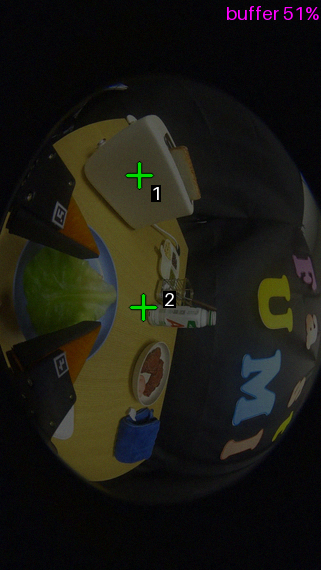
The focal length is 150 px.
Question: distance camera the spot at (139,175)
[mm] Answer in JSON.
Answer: {"value_mm": 183}

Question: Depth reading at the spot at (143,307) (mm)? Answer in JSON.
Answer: {"value_mm": 389}

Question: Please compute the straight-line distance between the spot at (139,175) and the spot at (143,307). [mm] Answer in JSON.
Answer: {"value_mm": 311}

